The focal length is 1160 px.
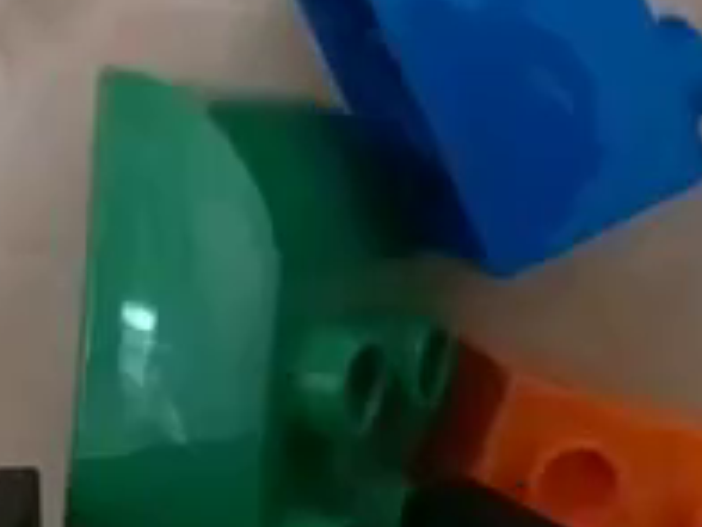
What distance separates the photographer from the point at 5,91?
116 millimetres

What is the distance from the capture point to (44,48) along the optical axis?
0.12 m

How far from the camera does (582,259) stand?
12.8 cm

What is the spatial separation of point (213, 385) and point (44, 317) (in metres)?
0.04

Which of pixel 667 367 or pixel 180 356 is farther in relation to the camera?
pixel 667 367

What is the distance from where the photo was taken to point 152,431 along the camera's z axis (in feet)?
0.30

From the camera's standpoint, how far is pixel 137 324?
92 mm

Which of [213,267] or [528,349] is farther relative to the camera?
[528,349]

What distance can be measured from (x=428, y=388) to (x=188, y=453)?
0.085 feet

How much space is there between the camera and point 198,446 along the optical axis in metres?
0.09

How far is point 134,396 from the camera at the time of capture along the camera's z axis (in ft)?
0.30

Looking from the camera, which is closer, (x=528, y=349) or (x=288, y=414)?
(x=288, y=414)

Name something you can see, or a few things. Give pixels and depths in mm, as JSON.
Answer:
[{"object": "blue block", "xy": [510, 26], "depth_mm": 93}]

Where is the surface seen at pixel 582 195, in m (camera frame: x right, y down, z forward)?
(0.017, -0.005, 0.097)

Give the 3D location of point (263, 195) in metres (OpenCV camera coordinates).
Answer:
(-0.007, -0.005, 0.094)

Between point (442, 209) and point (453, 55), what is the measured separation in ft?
0.05

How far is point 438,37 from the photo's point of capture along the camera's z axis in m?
0.09
